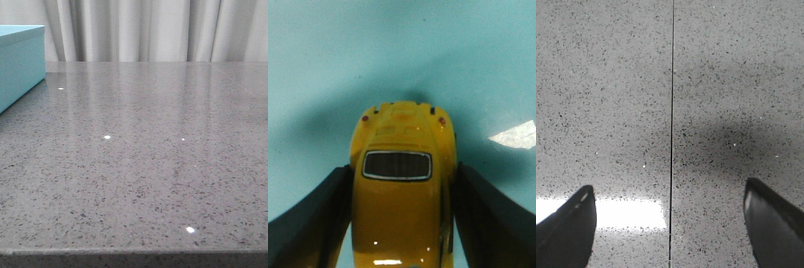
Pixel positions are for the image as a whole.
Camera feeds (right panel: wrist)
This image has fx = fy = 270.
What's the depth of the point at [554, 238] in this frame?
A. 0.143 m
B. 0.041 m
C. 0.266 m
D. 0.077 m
D

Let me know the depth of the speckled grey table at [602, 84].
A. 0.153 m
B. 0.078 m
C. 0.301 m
C

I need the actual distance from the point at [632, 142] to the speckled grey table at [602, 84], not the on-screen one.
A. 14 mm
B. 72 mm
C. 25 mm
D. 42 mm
B

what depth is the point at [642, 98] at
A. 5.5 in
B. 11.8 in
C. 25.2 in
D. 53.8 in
B

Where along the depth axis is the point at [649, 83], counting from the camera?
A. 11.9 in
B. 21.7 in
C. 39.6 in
A

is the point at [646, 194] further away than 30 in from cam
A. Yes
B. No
B

